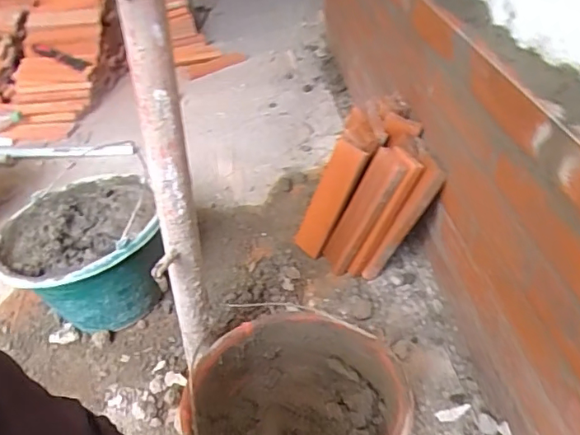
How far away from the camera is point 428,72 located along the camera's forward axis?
83.7 centimetres

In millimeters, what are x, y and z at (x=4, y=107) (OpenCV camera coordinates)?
(-875, -337, 1561)

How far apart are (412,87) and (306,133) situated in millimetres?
419

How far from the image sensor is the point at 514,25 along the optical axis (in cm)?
63.0

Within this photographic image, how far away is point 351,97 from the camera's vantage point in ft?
4.933

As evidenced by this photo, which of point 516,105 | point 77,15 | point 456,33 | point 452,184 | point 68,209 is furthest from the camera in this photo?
point 77,15

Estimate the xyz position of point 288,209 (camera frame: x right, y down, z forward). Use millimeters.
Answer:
(-3, -16, 1064)

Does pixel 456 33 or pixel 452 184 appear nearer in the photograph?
pixel 456 33

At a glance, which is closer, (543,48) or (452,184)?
(543,48)

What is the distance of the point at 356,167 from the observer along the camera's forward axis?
86.4 centimetres

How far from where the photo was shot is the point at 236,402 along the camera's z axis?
62.7 cm

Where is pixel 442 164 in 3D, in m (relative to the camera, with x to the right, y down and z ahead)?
(0.233, -0.082, 0.805)

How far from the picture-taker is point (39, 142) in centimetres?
138.9

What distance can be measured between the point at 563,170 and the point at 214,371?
0.427m

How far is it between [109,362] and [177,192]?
382 mm

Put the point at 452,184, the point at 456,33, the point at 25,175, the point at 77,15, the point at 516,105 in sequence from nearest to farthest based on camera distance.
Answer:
the point at 516,105 < the point at 456,33 < the point at 452,184 < the point at 25,175 < the point at 77,15

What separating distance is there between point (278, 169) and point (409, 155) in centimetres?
42.8

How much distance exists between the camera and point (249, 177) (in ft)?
3.866

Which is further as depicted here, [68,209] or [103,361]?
[68,209]

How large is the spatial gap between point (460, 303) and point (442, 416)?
208 mm

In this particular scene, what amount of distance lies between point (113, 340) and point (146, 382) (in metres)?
0.114

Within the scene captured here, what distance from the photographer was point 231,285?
0.905 metres

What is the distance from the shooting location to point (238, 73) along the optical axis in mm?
1743
